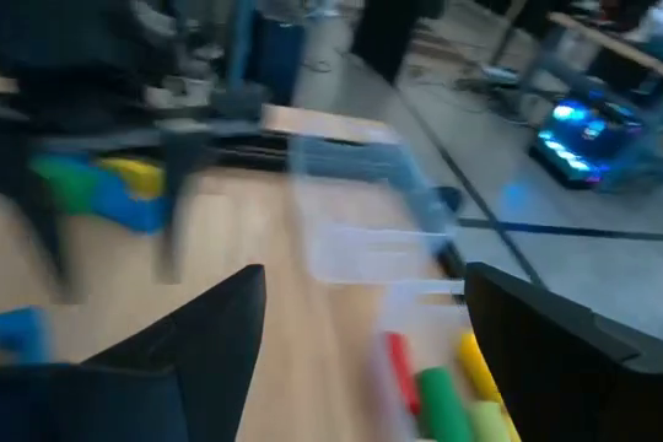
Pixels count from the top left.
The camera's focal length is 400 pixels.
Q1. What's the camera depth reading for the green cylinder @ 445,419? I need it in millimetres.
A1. about 277 mm

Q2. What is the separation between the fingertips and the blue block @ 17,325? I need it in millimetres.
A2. about 263 mm

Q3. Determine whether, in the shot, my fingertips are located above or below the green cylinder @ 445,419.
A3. above

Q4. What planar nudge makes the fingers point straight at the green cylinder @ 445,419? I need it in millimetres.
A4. 74 mm to the right / 172 mm down

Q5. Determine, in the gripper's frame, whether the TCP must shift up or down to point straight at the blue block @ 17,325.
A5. down

